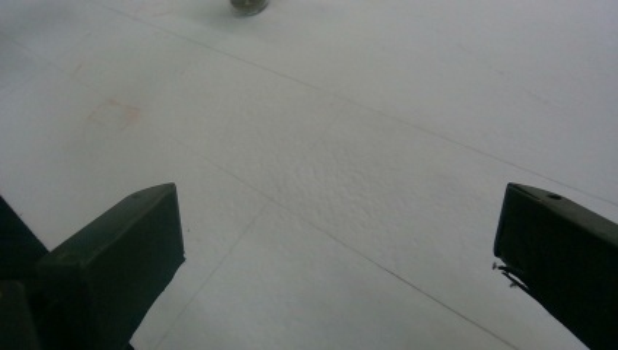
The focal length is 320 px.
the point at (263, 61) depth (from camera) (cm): 27.1
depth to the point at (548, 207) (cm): 7.4
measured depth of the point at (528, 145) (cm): 19.2
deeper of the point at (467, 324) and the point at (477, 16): point at (477, 16)
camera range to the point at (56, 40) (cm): 34.7
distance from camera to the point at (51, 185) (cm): 23.8
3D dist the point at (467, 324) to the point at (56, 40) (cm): 46.1
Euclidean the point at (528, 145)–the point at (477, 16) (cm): 12.9
